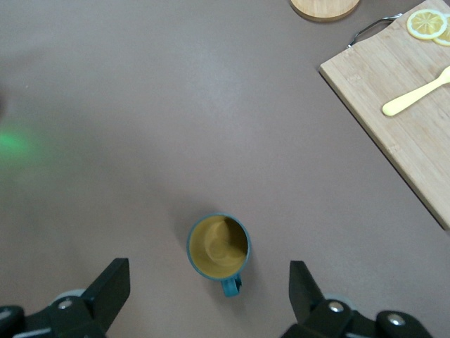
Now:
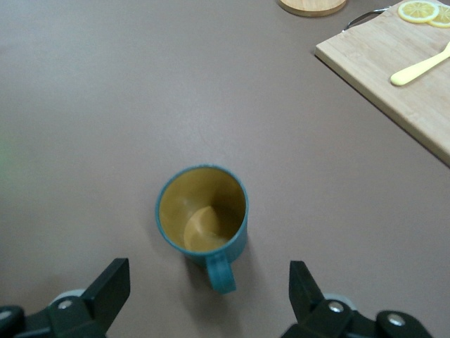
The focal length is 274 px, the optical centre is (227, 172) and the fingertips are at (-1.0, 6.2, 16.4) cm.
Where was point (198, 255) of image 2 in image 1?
[216, 280]
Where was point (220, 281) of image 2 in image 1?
[230, 294]
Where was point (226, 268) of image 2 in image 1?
[234, 286]
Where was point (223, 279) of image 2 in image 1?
[232, 292]
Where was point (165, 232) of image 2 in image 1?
[191, 256]
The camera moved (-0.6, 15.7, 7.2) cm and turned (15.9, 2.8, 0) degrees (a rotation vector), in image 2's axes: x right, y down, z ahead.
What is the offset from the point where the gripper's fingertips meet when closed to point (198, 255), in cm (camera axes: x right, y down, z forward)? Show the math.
Match in image 1: (216, 280)
Lens distortion: small
Without the rotation = (216, 280) rotated by (-15.9, -2.8, 0) degrees = (199, 382)
Shift in y = 382 - 255 = 127 px
Pixels from centre = 382 - 172 = 210 px
Depth = (focal length * move down - pixels from centre * move ahead) / shift = (274 * 15.7 - 210 * 7.2) / 127 = (4301.8 - 1512) / 127 = 2789.8 / 127 = 22.0 cm
Right of the camera = (x - centre x) * depth / focal length = (198 - 227) * 22.0 / 274 = -2.3 cm
Down from the camera = (y - centre y) * depth / focal length = (255 - 172) * 22.0 / 274 = 6.7 cm
From the fingertips = (right, down, depth) - fingertips = (-2.3, 6.7, 22.0) - (-1.0, 6.2, 16.4) = (-1.3, 0.5, 5.6) cm
Between the fingers? no
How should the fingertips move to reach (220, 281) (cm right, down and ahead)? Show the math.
Match in image 1: (230, 294)
Lens distortion: small
Without the rotation = (230, 294) rotated by (-15.9, -2.8, 0) degrees = (216, 401)
Shift in y = 401 - 281 = 120 px
Pixels from centre = 401 - 172 = 229 px
Depth = (focal length * move down - pixels from centre * move ahead) / shift = (274 * 15.7 - 229 * 7.2) / 120 = (4301.8 - 1648.8) / 120 = 2653 / 120 = 22.1 cm
Right of the camera = (x - centre x) * depth / focal length = (220 - 227) * 22.1 / 274 = -0.6 cm
Down from the camera = (y - centre y) * depth / focal length = (281 - 172) * 22.1 / 274 = 8.8 cm
From the fingertips = (right, down, depth) - fingertips = (-0.6, 8.8, 22.1) - (-1.0, 6.2, 16.4) = (0.4, 2.6, 5.7) cm
Between the fingers? no
